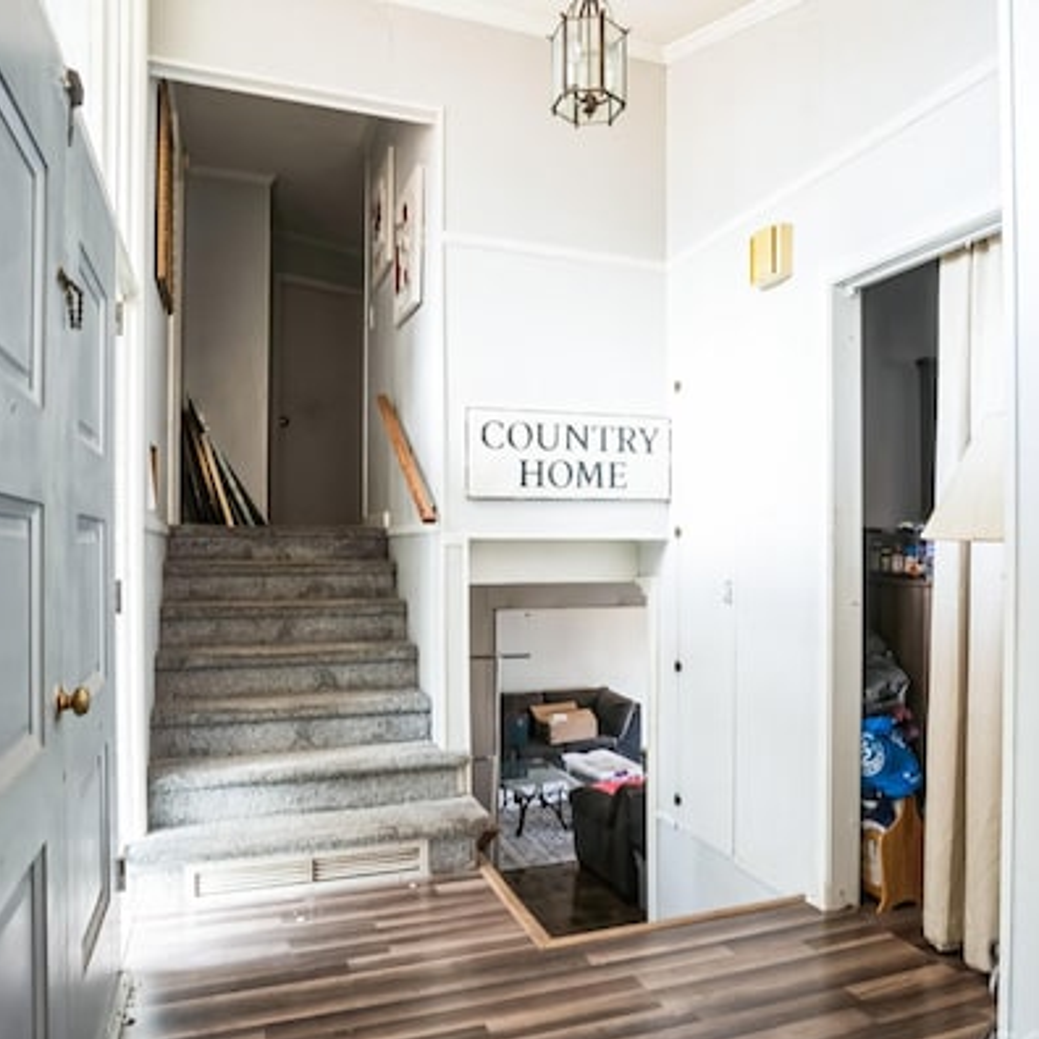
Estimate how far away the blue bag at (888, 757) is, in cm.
342.0
